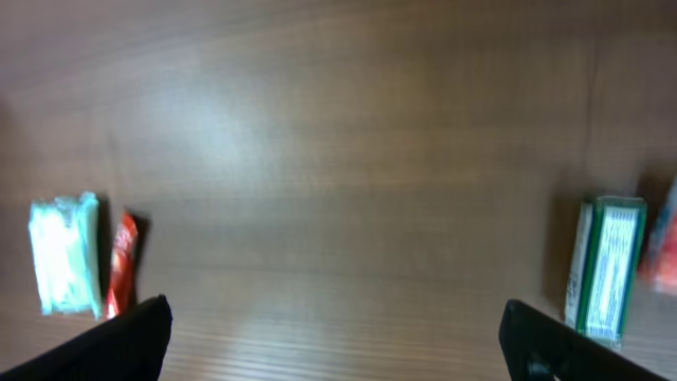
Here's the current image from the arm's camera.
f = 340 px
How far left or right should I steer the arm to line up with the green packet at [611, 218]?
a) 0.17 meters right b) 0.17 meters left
a)
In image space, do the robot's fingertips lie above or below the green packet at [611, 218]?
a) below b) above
a)
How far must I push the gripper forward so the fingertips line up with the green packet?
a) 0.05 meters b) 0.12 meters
b)
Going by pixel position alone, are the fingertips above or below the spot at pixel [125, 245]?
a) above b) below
b)
